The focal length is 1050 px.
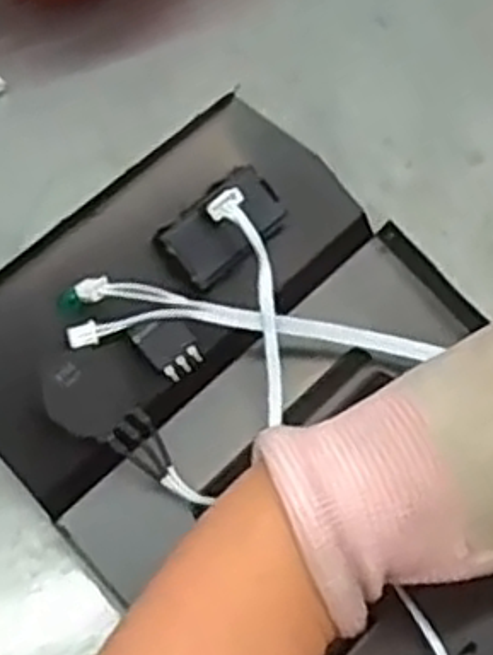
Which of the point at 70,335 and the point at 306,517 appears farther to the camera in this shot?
the point at 70,335

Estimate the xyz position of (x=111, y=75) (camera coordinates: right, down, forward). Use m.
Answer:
(-0.054, -0.101, 0.415)

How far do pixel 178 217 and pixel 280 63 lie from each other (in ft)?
0.35

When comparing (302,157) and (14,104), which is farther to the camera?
(14,104)

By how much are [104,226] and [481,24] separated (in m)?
0.20

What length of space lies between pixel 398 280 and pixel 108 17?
164 mm

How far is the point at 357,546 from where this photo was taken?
28.2 centimetres

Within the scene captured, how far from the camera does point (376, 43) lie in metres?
0.43

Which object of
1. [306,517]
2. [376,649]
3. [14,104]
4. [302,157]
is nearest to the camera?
[306,517]

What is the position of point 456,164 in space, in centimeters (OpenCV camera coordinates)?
(8.3, -6.4, 41.2)

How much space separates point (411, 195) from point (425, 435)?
14.7 cm

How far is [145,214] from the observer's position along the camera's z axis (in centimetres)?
34.7

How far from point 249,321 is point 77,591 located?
0.10 m

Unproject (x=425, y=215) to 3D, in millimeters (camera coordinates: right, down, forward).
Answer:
(69, -43, 402)

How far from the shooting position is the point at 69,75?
413mm

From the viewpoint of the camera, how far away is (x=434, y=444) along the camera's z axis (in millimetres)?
279

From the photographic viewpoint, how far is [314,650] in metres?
0.29

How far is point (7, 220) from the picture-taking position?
0.39m

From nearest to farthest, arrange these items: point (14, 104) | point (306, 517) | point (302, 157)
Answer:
point (306, 517)
point (302, 157)
point (14, 104)

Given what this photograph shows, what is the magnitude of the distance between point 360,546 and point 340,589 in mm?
12

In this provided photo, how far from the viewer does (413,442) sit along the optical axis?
28.1 cm

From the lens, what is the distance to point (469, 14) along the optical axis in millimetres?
444
